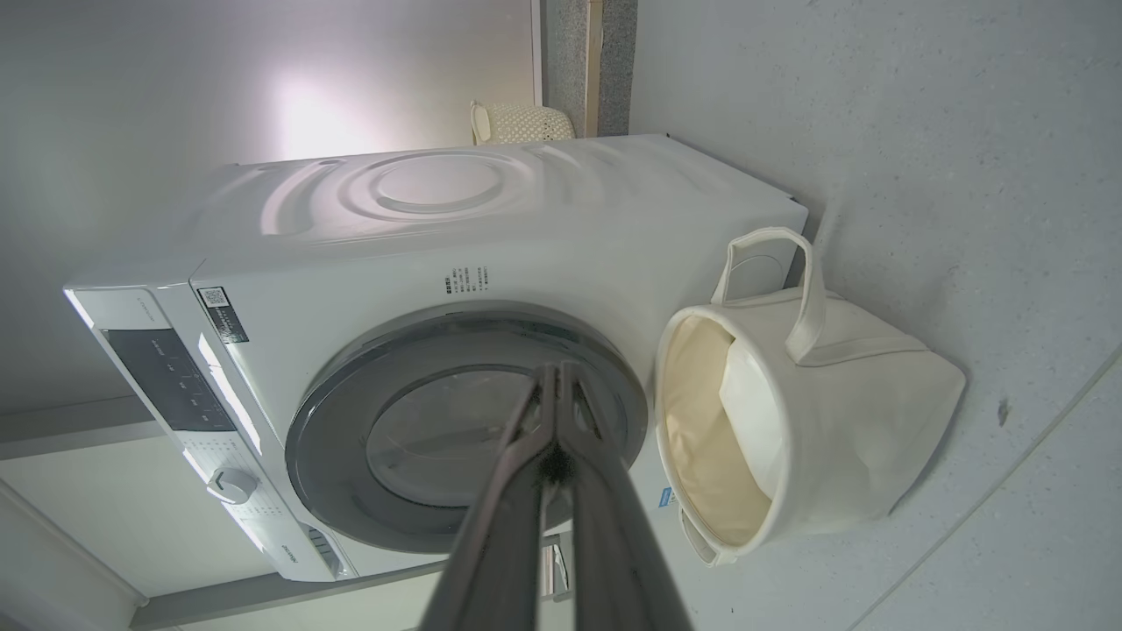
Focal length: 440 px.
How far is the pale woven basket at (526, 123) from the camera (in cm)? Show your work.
Real size ~ 24.9 cm
Opposite edges: (471, 123), (571, 123)
Apparent size = 571 - 471 = 100 px
Distance = focal length * real size / apparent size = 440 * 24.9 / 100 = 109.6 cm
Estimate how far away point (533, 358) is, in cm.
52.1
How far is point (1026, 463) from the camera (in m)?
0.366
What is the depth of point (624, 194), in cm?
56.5
